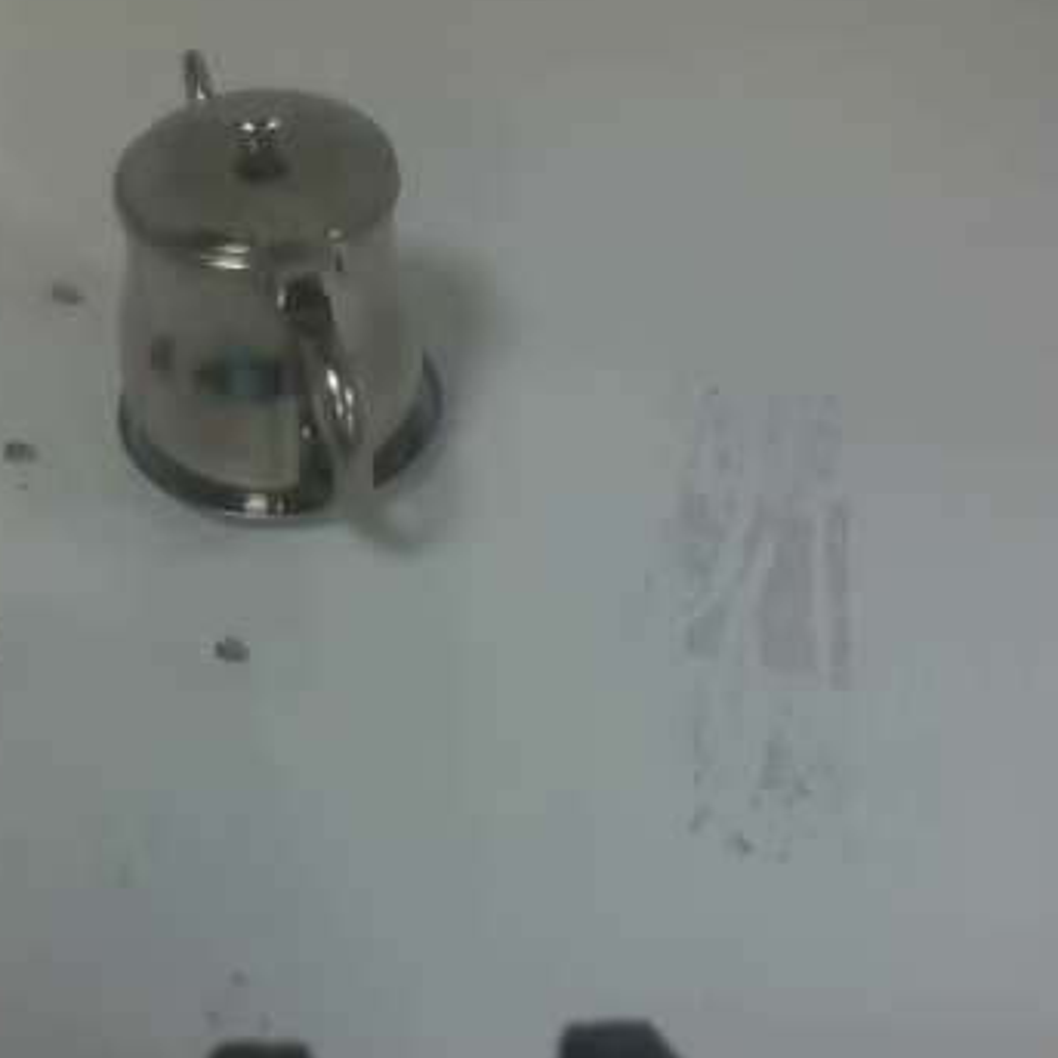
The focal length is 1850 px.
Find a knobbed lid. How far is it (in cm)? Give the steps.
Location: (248, 177)
Edges: (137, 140), (381, 217)
Size in the image = √((381 - 137)² + (217 - 140)²) = 256 px
Actual size ≈ 6.7 cm
Distance from the camera = focal length × actual size / size in the image = 1850 × 6.7 / 256 = 48.4 cm
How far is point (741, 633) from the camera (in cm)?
49.1
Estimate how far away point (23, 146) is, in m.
0.653
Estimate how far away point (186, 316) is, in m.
0.458
